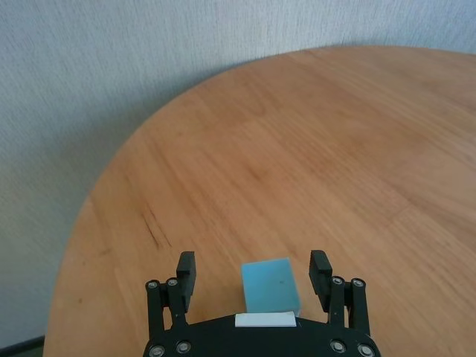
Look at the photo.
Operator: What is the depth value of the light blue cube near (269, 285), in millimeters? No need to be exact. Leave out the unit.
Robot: 168
